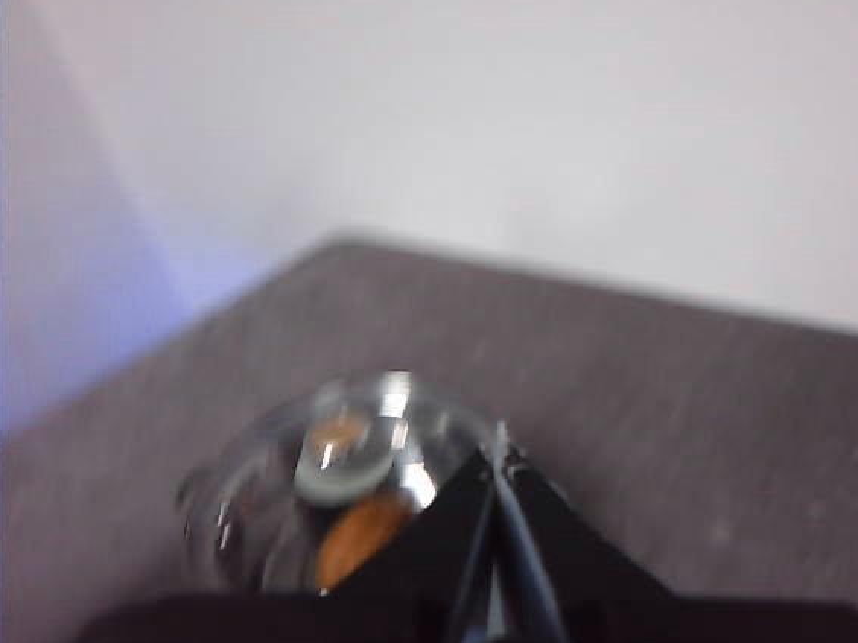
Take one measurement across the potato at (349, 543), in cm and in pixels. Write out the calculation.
Physical size ≈ 8.4 cm
Endpoints: (315, 578), (397, 496)
Size in the image = √((397 - 315)² + (578 - 496)²) = 116 px
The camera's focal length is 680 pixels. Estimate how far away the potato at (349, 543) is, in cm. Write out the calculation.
Distance from the camera = focal length × physical size / size in the image = 680 × 8.4 / 116 = 49.2 cm
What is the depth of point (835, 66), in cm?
64.2
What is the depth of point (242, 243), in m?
1.351
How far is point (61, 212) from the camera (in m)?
1.297
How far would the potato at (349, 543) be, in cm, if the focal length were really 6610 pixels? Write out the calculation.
Distance from the camera = focal length × physical size / size in the image = 6610 × 8.4 / 116 = 478.7 cm
